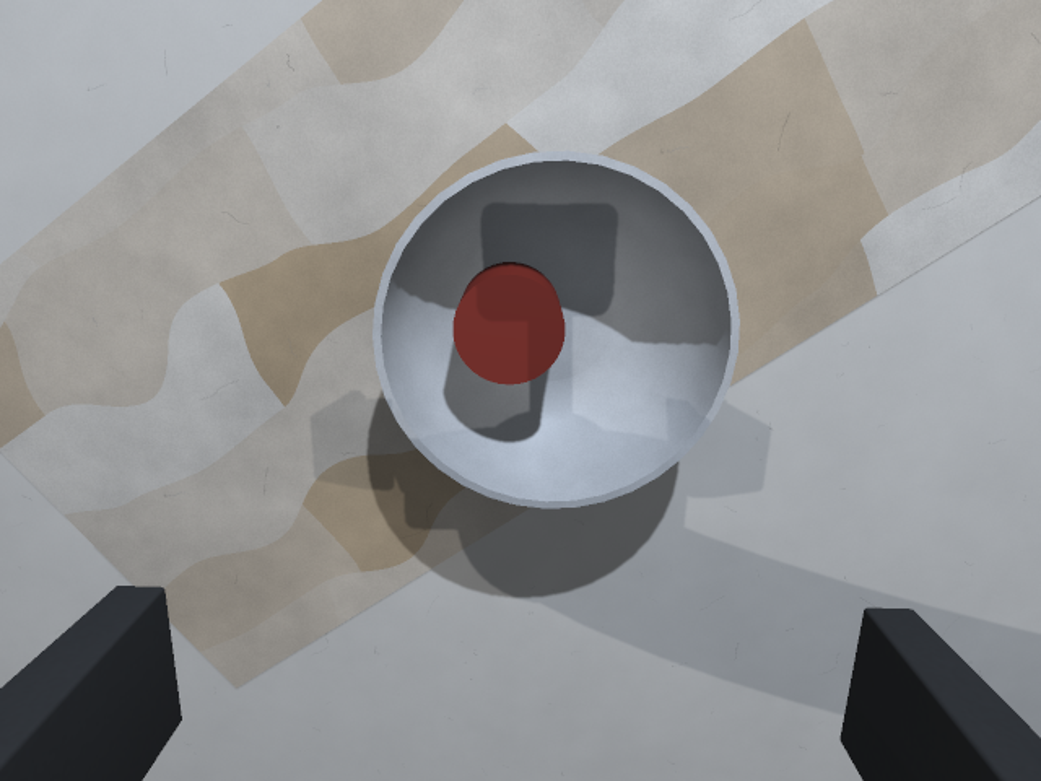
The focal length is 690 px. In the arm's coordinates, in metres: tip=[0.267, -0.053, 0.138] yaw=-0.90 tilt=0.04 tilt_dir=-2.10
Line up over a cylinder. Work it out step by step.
Cylinder: pixel (509, 324)
Where the gripper would land: (516, 353)
Error right in the image: about -0.003 m
Error up in the image: about 0.010 m
Image right, in the arm's axes = (cos(yaw), sin(yaw)) = (cos(-0.90), sin(-0.90)) = (0.622, -0.783)
Image up, in the arm's axes = (-sin(yaw), cos(yaw)) = (0.783, 0.622)
Move = error right * image right + error up * image up = -0.003 * (0.622, -0.783) + 0.010 * (0.783, 0.622) = (0.006, 0.009) m
Goal = tip + move = (0.267, -0.053) + (0.006, 0.009) = (0.273, -0.044) m
Distance to move = sqrt(0.006^2 + 0.009^2) = 0.011 m
Lined up before the move (within 0.02 m)? 0.011 < 0.02, so yes
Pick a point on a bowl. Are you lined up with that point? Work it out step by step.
Bowl: pixel (618, 324)
Where the gripper would land: (516, 353)
Error right in the image: about 0.042 m
Error up in the image: about 0.004 m
Image right, in the arm's axes = (cos(yaw), sin(yaw)) = (cos(-0.90), sin(-0.90)) = (0.622, -0.783)
Image up, in the arm's axes = (-sin(yaw), cos(yaw)) = (0.783, 0.622)
Move = error right * image right + error up * image up = 0.042 * (0.622, -0.783) + 0.004 * (0.783, 0.622) = (0.029, -0.030) m
Goal = tip + move = (0.267, -0.053) + (0.029, -0.030) = (0.296, -0.083) m
Distance to move = sqrt(0.029^2 + (-0.030)^2) = 0.042 m
Lined up (within 0.02 m)? 0.042 >= 0.02, so no
